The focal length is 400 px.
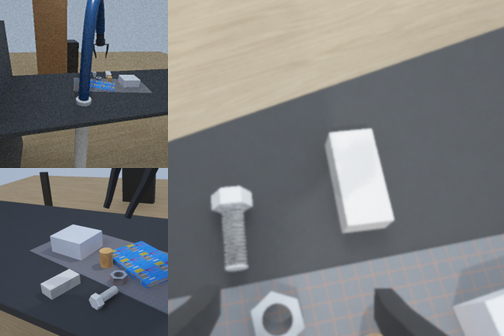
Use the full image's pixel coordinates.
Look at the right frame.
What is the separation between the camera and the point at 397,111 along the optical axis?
17.32 inches

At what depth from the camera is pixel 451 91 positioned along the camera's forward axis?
18.20 inches

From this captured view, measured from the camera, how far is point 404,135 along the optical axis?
0.430 meters

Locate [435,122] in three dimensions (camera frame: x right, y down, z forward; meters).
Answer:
(0.104, -0.048, 0.442)

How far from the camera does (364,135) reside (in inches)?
15.32

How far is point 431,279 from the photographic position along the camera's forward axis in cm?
37.1

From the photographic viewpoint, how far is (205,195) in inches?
14.41

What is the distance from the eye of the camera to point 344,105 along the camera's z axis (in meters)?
0.432

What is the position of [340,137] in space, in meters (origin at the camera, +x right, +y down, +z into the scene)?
(0.003, -0.029, 0.383)

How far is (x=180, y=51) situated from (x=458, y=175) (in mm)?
1149

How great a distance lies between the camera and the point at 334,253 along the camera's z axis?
0.367m

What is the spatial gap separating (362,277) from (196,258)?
0.148m

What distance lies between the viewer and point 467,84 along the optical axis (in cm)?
47.0

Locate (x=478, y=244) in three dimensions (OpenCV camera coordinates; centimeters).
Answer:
(13.2, 7.2, 39.3)
